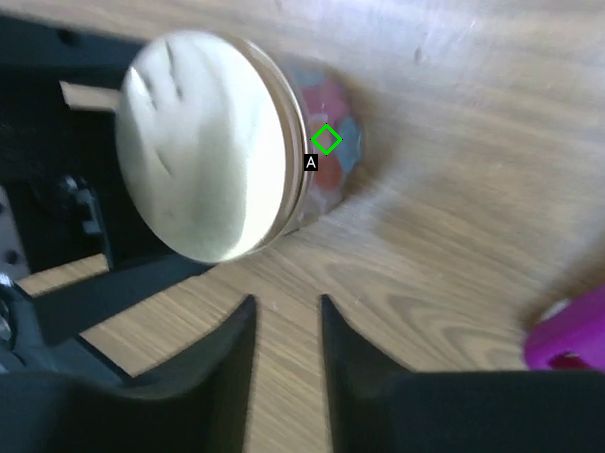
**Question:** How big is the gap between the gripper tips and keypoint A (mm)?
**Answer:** 64 millimeters

